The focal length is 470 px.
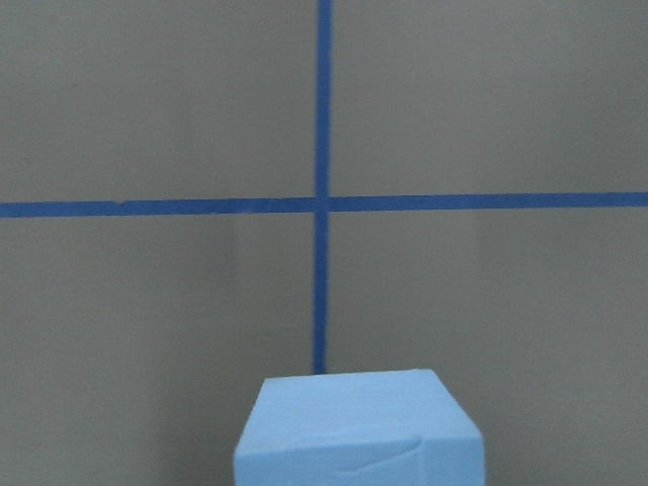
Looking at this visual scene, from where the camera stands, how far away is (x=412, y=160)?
0.320m

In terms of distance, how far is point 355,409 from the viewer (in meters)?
0.156

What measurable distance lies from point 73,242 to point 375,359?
217 mm

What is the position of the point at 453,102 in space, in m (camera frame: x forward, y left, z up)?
(0.320, -0.088, 0.097)

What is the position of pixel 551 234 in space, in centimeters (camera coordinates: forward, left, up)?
(32.5, -15.7, 0.7)

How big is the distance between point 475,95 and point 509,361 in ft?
0.606

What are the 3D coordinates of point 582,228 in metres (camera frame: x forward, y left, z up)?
(0.325, -0.179, 0.012)

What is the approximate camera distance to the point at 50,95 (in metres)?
0.310

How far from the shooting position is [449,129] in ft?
1.050

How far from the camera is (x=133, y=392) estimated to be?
315 millimetres

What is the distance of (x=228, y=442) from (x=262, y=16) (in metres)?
0.288

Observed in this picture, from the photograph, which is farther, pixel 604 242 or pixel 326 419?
pixel 604 242

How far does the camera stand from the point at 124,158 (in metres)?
0.312

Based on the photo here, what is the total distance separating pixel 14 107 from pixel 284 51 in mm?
182

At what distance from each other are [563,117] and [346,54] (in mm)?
155

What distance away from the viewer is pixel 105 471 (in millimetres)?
315

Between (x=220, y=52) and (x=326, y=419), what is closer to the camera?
(x=326, y=419)

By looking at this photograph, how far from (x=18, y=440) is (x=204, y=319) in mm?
148

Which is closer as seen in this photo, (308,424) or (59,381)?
(308,424)

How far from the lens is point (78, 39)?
31.0 centimetres

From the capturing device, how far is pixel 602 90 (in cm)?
32.4
